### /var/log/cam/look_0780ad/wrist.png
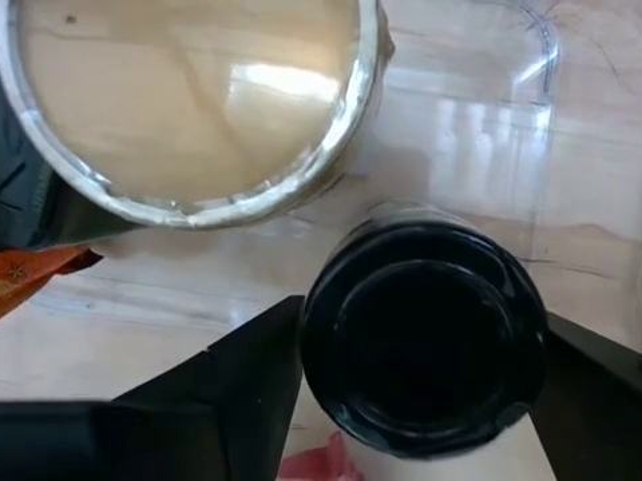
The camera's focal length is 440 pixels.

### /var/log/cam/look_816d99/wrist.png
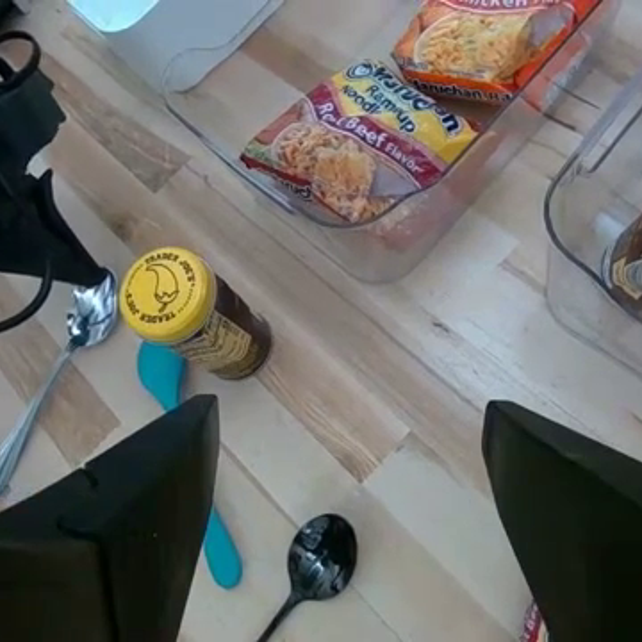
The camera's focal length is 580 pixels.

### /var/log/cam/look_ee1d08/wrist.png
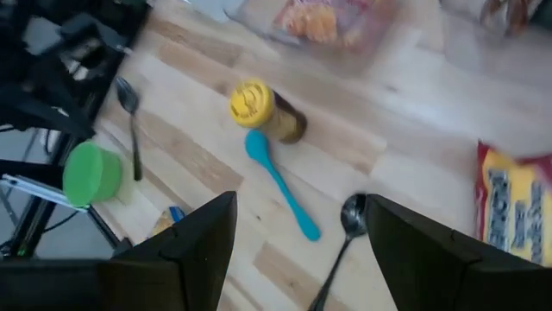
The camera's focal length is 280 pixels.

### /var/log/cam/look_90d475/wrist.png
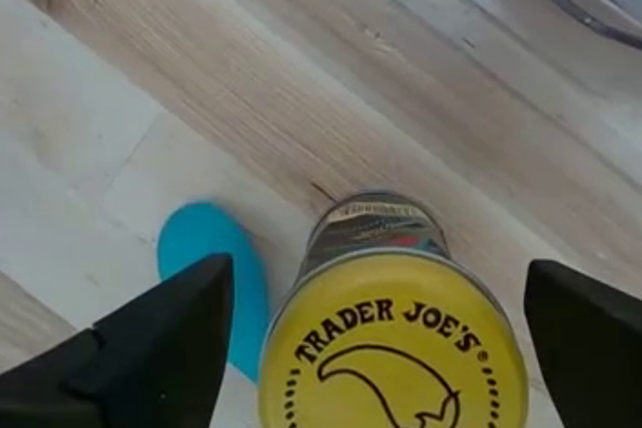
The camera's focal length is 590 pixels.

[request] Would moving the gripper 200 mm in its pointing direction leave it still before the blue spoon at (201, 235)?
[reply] No.
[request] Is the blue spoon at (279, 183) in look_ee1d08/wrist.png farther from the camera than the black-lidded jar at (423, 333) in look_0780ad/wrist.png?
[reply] Yes.
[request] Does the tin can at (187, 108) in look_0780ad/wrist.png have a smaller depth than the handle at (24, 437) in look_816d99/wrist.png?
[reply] Yes.
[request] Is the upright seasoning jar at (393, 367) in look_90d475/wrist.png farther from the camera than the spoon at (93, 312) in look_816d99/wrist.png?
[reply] No.
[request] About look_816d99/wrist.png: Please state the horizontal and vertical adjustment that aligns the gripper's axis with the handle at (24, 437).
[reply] 209 mm to the left and 166 mm down.
